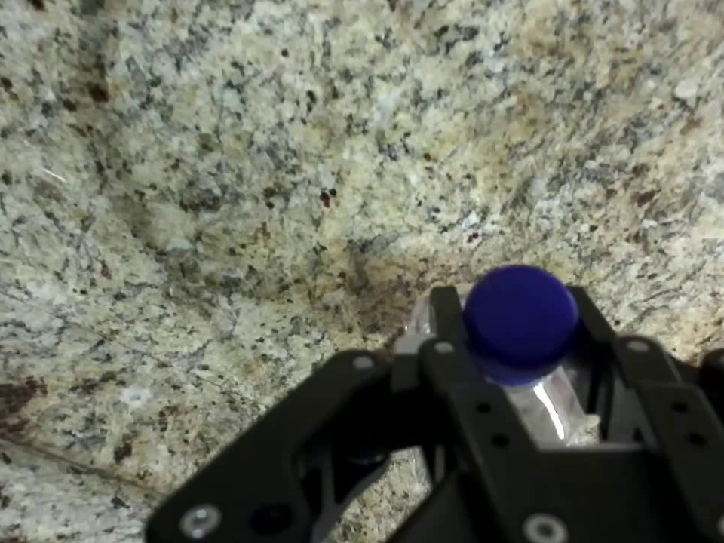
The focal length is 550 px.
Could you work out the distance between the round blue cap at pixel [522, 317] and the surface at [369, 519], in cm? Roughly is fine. 31 cm
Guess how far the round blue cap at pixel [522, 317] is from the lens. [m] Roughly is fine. 0.13 m
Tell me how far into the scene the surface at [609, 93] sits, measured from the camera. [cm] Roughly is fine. 24 cm
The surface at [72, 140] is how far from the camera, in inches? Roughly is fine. 10 in
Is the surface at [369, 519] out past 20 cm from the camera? Yes
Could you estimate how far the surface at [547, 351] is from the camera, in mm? 131 mm
